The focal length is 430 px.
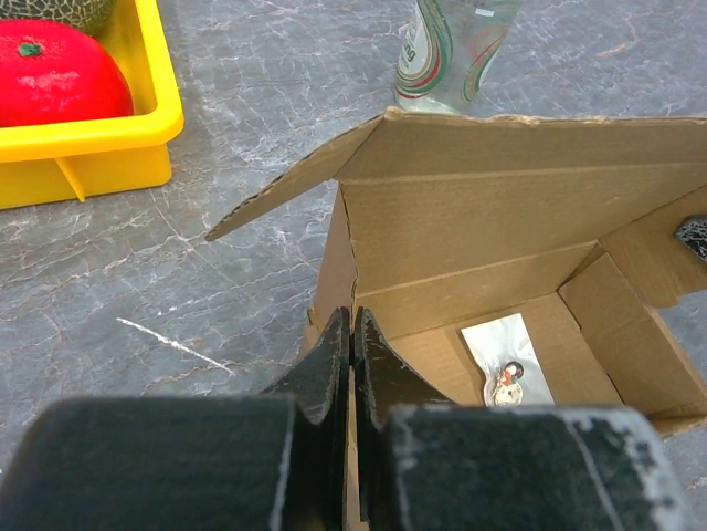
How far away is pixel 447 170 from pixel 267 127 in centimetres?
21.7

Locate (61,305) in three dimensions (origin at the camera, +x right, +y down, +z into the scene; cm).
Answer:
(-15.8, 2.1, 22.6)

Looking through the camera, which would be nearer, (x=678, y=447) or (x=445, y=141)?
(x=445, y=141)

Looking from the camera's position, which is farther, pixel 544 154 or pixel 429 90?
pixel 429 90

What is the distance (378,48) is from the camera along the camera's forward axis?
383 mm

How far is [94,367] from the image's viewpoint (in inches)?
8.45

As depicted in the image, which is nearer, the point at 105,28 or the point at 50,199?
the point at 50,199

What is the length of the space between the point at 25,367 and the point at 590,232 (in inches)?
11.39

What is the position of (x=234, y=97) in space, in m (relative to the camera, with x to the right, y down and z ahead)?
(-0.094, -0.126, 0.321)

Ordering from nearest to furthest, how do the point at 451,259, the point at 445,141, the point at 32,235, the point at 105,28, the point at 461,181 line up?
the point at 445,141 < the point at 461,181 < the point at 451,259 < the point at 32,235 < the point at 105,28

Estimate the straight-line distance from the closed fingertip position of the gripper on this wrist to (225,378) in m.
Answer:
0.108

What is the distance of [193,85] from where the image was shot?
1.047ft

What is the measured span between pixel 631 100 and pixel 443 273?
1.171 feet

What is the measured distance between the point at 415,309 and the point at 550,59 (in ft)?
1.133

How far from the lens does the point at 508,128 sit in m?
0.113

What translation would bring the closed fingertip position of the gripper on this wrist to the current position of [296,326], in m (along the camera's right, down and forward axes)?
(-0.034, 0.015, 0.096)

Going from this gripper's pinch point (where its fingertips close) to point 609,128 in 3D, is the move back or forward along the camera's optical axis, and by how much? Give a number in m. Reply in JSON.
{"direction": "back", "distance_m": 0.025}

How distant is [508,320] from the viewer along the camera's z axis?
0.263 meters

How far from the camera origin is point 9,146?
19.6cm

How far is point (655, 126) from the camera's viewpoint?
12.9cm

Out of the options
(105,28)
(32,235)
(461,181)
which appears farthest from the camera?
(105,28)

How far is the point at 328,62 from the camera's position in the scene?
0.361 m

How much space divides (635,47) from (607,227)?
38.2 cm

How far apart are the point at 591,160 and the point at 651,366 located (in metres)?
0.151

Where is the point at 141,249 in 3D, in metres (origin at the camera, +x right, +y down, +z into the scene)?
(-0.127, -0.010, 0.250)

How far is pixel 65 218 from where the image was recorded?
0.820 ft

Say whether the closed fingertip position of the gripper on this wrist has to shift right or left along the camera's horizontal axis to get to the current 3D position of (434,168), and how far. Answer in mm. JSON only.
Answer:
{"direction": "right", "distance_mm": 24}
